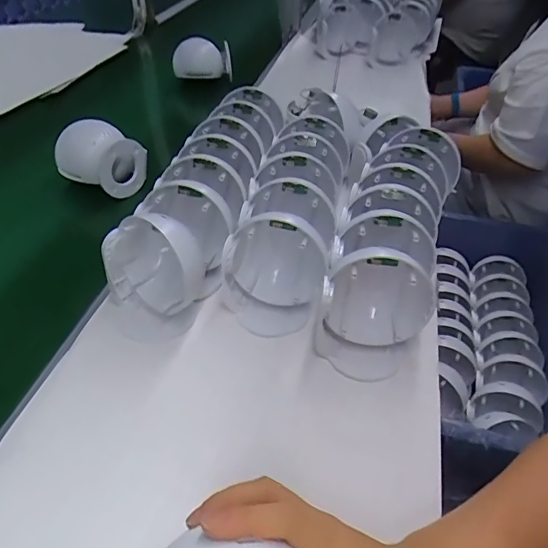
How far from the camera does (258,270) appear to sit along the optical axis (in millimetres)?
557

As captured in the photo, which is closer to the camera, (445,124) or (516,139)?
(516,139)

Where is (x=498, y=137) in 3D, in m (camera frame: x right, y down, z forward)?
(0.414, -0.253, 0.872)

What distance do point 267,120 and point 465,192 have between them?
52.6 centimetres

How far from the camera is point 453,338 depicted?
0.82m

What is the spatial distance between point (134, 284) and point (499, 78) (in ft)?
2.33

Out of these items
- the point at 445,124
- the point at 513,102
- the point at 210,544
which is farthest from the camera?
the point at 445,124

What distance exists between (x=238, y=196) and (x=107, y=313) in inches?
8.06

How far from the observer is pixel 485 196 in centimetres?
98.5

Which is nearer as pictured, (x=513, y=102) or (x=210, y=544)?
(x=210, y=544)

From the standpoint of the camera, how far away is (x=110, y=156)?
66.3 cm

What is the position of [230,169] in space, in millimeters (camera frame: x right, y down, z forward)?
(-52, -125, 564)

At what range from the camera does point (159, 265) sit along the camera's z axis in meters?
0.52

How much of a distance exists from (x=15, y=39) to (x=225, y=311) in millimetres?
1219

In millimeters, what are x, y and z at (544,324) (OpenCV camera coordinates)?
(494, 92, 861)

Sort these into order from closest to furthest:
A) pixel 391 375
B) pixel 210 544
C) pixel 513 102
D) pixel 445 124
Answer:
pixel 210 544 → pixel 391 375 → pixel 513 102 → pixel 445 124

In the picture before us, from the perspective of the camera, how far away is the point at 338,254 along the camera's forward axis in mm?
507

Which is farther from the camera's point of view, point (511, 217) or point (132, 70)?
point (132, 70)

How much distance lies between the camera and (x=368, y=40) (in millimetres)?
1118

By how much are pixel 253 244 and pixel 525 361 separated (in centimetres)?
52.2

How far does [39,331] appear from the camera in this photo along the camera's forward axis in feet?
2.46

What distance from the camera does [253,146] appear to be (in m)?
0.63

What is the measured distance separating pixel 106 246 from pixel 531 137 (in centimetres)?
73.2
